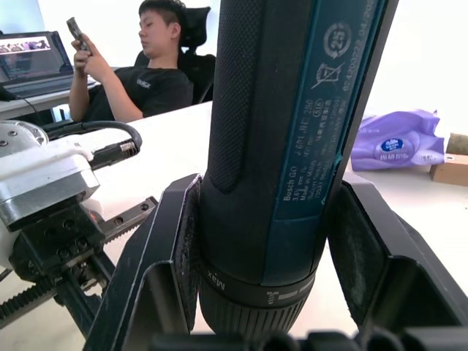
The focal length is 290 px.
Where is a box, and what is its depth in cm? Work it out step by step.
Pixel: (452, 172)
Edge pixels: (448, 183), (451, 154)
Apparent size = sqrt((451 - 448)^2 + (183 - 154)^2) = 29 px
Actual size: about 3.1 cm
Depth = focal length * actual size / apparent size = 290 * 3.1 / 29 = 31.0 cm
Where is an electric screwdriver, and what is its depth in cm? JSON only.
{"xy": [295, 77], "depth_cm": 5.5}
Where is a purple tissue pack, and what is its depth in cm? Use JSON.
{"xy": [398, 139], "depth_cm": 30.7}
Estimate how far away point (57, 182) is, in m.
0.122
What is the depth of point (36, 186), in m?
0.118
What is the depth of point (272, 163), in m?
0.061
